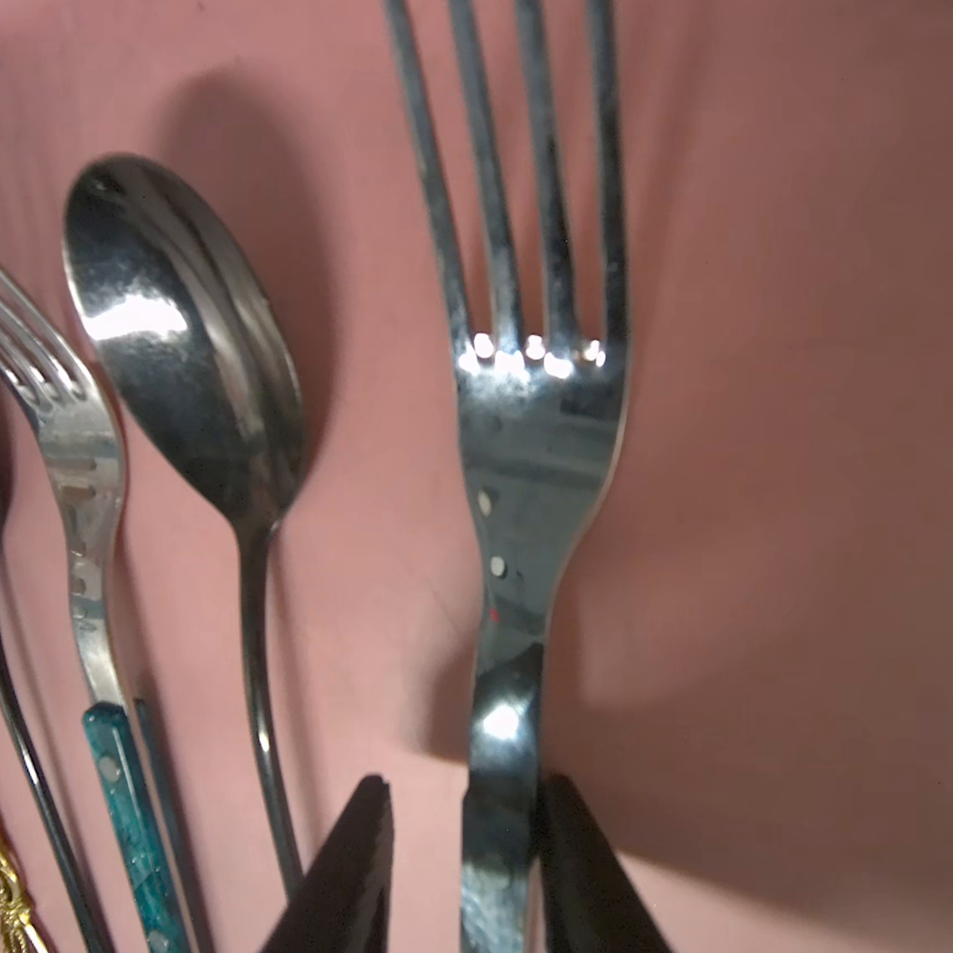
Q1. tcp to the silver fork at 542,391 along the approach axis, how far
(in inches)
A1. 0.4 inches

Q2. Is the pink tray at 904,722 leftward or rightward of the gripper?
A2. right

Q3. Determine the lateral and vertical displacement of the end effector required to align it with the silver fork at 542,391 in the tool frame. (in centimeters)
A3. right by 1.0 centimeters, then up by 6.4 centimeters

